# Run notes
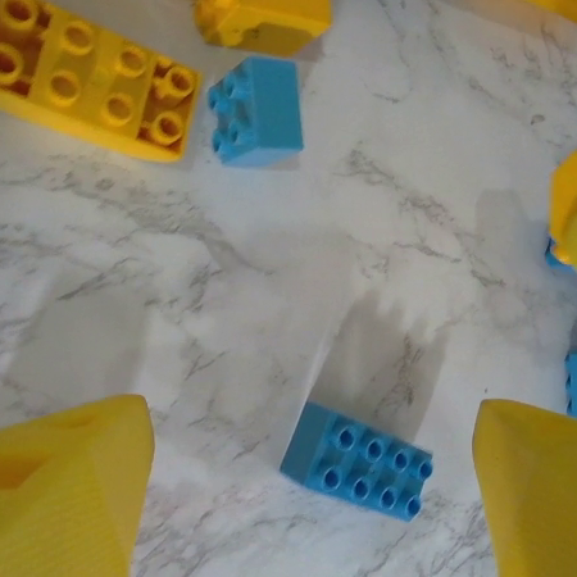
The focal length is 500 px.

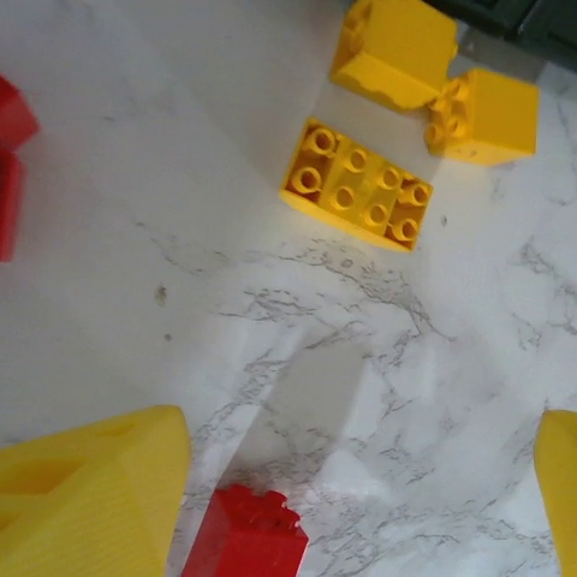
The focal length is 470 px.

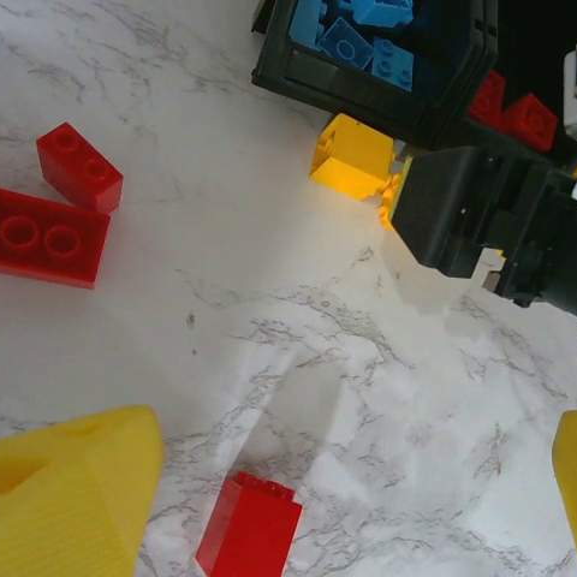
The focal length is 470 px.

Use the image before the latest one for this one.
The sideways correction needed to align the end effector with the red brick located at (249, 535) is 4.0 centimeters left.
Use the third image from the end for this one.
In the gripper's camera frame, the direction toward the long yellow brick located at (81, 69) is up.
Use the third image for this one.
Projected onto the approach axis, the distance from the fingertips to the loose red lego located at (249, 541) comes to 5.5 centimeters.
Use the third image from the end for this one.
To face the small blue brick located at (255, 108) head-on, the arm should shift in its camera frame up.
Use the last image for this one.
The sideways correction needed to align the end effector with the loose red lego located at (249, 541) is 4.8 centimeters left.
